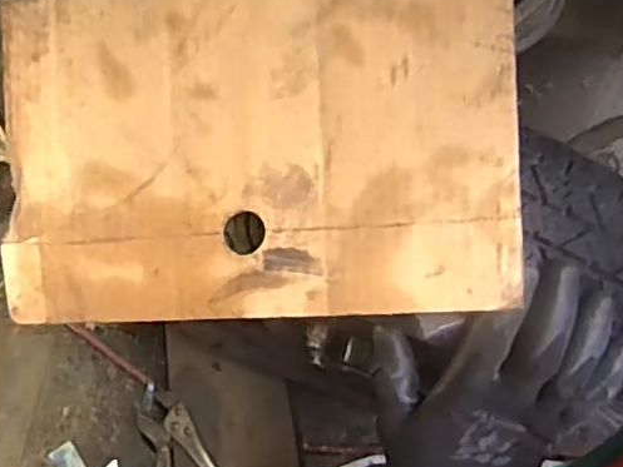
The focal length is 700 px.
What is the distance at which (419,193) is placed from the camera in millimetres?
375

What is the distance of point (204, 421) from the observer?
896 mm

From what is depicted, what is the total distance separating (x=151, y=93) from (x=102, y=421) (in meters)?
0.668

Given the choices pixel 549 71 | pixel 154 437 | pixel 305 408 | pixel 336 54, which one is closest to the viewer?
pixel 336 54

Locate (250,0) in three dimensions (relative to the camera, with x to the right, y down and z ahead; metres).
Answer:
(-0.034, -0.127, 0.399)

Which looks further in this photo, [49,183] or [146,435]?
[146,435]

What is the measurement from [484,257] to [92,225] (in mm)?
221

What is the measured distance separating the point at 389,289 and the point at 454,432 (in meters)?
0.109

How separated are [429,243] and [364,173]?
0.051 metres

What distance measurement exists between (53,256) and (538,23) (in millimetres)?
305

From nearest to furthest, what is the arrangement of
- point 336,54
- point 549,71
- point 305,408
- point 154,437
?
1. point 336,54
2. point 154,437
3. point 305,408
4. point 549,71

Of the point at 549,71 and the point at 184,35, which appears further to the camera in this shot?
the point at 549,71

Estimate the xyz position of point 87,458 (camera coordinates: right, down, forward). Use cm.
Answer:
(-30.8, 30.9, 92.3)

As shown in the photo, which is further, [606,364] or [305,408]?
[305,408]

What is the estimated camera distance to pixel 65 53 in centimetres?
42.2

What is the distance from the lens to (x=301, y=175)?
388mm

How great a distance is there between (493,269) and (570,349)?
0.084 meters

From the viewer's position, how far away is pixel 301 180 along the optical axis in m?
0.388

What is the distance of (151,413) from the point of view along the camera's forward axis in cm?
91.5

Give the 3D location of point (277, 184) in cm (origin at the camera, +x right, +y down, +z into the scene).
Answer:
(-1.9, -2.6, 38.9)

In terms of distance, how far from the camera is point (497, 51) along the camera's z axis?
0.374 metres

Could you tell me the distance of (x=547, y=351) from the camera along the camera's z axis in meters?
0.404

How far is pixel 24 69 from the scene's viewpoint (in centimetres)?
42.6
